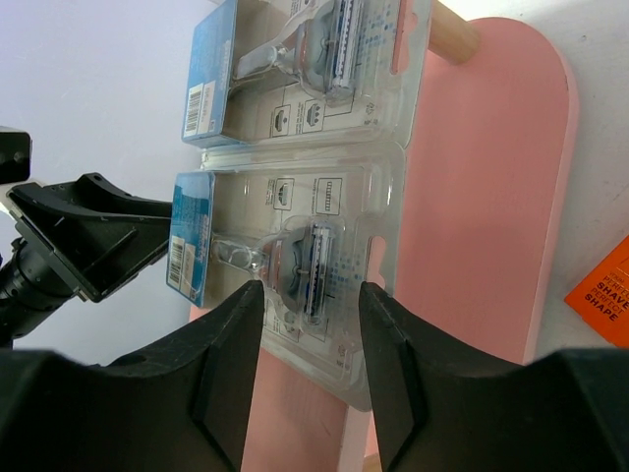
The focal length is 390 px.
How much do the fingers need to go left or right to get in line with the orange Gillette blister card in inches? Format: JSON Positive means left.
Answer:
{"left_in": -6.9}
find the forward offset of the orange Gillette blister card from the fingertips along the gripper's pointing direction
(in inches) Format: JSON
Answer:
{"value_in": 1.4}
